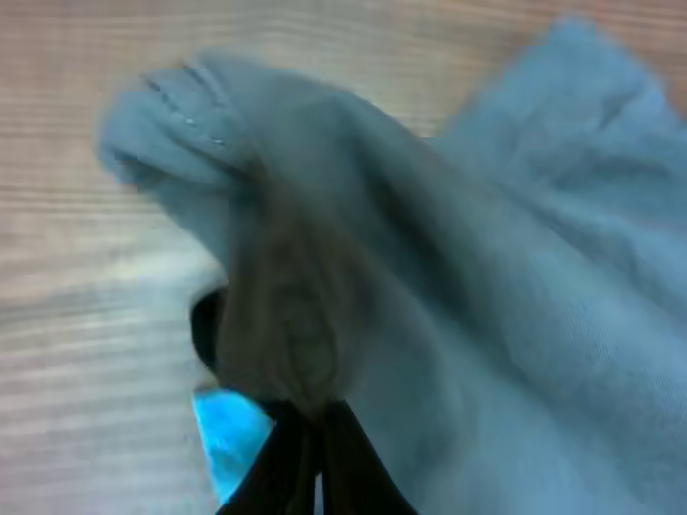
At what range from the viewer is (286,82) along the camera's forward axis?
178 millimetres

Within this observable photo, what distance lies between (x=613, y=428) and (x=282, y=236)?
153mm

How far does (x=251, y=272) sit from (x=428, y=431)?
9.3cm

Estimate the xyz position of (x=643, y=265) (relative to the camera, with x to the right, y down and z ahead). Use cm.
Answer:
(12.1, 0.3, 19.4)

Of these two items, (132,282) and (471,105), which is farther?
(471,105)

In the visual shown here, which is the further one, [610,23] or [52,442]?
[610,23]

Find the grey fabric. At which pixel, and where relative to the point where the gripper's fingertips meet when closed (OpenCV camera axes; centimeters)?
[464,286], offset (5.3, -2.3, 8.9)

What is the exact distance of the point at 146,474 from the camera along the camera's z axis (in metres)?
0.168

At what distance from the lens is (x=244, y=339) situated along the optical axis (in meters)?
0.171

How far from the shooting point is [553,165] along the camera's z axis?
192mm

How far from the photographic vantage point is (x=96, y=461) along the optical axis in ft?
0.541

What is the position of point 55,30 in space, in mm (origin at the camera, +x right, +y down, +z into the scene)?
(-109, -86, 168)

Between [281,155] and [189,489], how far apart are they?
0.130 metres

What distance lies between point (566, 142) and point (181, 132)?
152 mm

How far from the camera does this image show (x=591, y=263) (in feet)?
0.619

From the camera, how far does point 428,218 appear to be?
180mm

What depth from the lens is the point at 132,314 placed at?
0.554 ft
